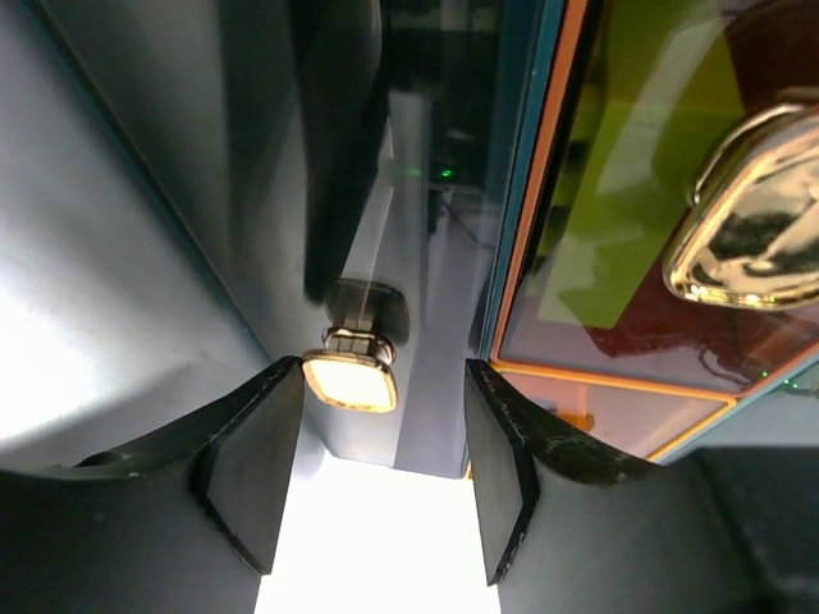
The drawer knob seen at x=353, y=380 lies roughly 0.5 in from the fingertips.
